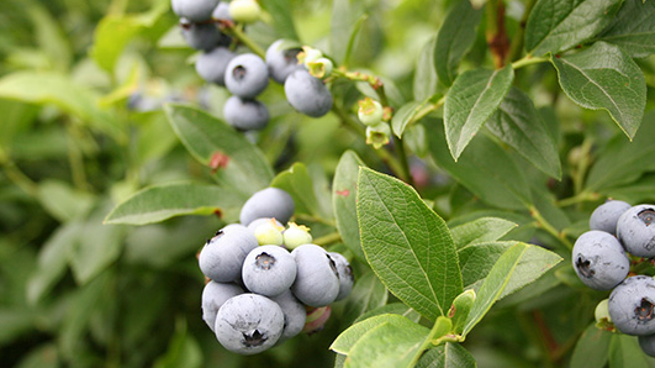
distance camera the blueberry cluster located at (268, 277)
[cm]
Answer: 18.8 centimeters
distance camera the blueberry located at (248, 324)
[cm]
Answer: 18.6 centimeters
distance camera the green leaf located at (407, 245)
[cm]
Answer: 19.2 centimeters
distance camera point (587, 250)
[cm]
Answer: 19.7 centimeters
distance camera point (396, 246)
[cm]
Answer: 19.1 centimeters
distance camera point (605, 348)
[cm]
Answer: 22.9 centimeters
